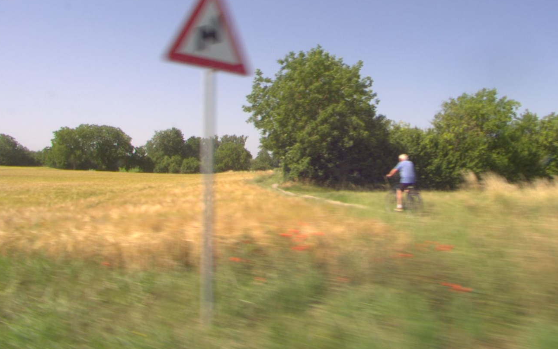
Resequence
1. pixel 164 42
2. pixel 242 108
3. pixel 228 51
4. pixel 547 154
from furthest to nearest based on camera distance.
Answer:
pixel 547 154 > pixel 242 108 > pixel 228 51 > pixel 164 42

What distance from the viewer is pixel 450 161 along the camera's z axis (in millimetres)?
35120

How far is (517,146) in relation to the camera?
38.2m

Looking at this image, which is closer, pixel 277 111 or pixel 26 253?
pixel 26 253

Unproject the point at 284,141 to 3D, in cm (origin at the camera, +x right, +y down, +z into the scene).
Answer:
(48, -237, 3155)

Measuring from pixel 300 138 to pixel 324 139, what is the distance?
649 cm

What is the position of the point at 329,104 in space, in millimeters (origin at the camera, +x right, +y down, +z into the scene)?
(3697, -4909, 30631)

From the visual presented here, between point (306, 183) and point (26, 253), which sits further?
point (306, 183)

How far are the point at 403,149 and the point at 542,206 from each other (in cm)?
2248

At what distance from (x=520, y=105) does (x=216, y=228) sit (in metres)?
42.8

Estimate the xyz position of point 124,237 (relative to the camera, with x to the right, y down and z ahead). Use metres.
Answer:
(-2.12, 0.84, 6.11)

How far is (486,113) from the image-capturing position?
125 ft

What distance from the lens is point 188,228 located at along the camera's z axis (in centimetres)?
590

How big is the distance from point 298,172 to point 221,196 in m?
15.9

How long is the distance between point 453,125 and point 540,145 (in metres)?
11.7

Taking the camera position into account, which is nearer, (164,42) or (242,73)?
(164,42)

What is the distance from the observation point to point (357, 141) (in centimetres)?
3108

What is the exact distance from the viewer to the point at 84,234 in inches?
259

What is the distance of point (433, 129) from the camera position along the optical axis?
38.6m

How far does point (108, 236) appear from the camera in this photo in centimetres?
628

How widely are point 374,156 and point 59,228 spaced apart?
28.2 m

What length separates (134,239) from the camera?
6.05 m

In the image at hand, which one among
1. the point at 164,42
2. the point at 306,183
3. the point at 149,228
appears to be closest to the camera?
the point at 164,42
